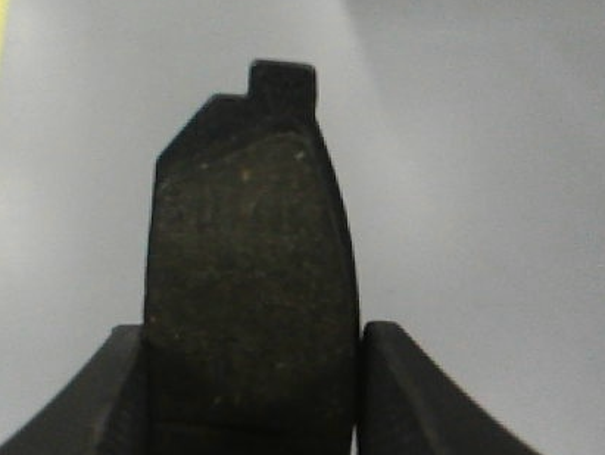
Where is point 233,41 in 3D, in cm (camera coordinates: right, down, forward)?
(-18.6, -50.4, 194.1)

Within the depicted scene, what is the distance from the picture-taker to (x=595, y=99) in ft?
6.013

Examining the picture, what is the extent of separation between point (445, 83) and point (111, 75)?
853 mm

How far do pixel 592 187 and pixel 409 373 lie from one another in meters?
1.644

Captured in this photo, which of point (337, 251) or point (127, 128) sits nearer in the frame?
point (337, 251)

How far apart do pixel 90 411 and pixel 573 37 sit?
7.024ft

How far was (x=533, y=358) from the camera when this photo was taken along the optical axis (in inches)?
52.06

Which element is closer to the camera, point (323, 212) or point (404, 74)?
point (323, 212)

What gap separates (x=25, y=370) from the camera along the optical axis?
1233 millimetres

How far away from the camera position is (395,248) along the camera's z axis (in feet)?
4.847

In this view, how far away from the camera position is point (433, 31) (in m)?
2.021

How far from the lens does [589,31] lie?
204.1 cm

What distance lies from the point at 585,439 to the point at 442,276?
372 millimetres

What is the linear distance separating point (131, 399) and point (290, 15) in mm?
2052

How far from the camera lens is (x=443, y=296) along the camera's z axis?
140.3 centimetres

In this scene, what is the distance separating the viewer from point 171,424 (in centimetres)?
12.3

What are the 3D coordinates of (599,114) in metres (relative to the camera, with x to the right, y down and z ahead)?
(0.714, -0.275, 1.798)

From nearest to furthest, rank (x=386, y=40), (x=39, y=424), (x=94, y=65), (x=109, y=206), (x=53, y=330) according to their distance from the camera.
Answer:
1. (x=39, y=424)
2. (x=53, y=330)
3. (x=109, y=206)
4. (x=94, y=65)
5. (x=386, y=40)

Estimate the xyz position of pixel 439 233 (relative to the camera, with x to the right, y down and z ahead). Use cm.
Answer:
(28.0, 1.1, 151.1)

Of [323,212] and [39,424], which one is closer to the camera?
[39,424]

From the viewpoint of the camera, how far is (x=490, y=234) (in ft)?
4.970

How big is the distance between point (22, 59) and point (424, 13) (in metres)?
1.122

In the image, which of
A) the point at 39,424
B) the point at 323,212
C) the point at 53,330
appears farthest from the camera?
the point at 53,330
